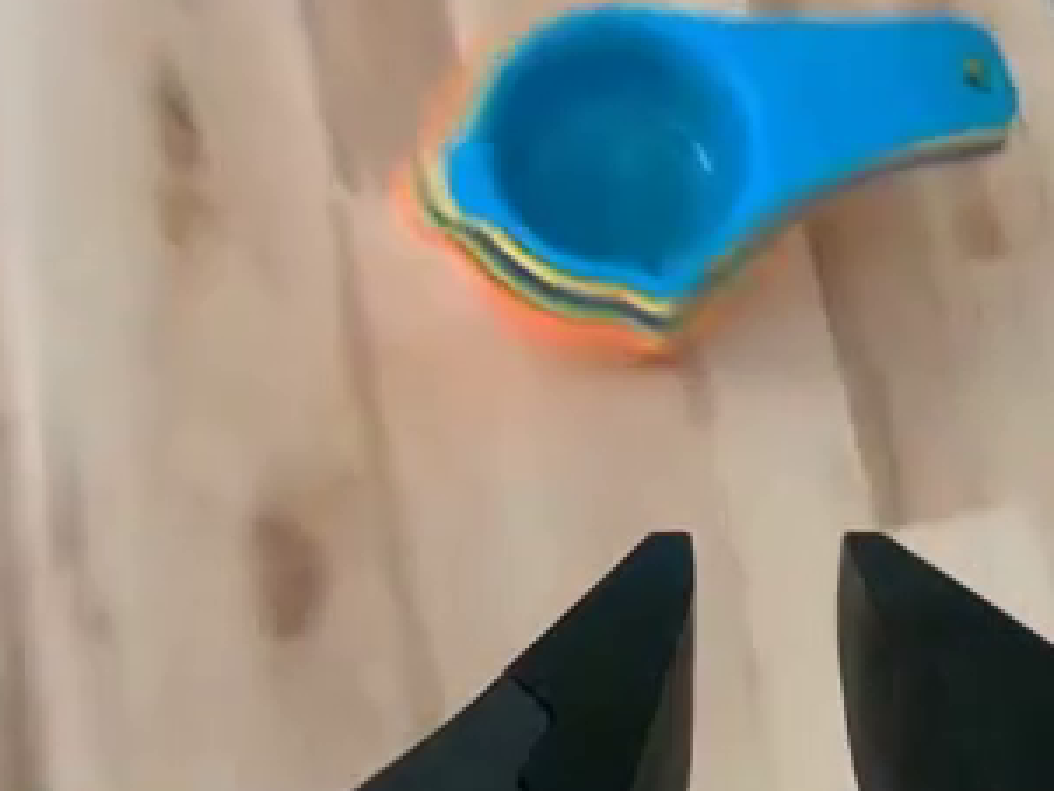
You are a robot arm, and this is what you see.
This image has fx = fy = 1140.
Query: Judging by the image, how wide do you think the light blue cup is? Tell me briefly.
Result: 5.9 centimeters wide.
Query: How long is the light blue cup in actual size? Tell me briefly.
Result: I make the light blue cup about 11.0 centimeters.
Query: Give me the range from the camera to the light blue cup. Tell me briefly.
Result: That's 26.0 centimeters.
